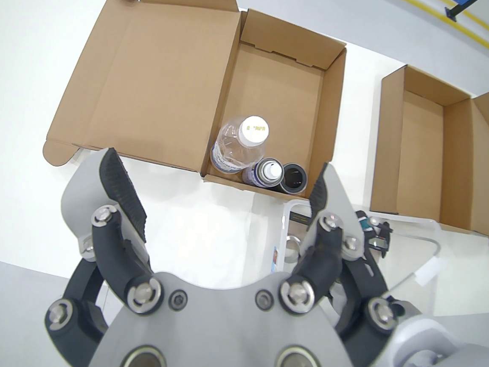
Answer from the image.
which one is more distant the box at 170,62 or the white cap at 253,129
The box is the farther one.
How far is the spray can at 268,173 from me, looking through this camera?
Roughly 299 mm from the viewpoint.
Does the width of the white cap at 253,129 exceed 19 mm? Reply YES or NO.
YES
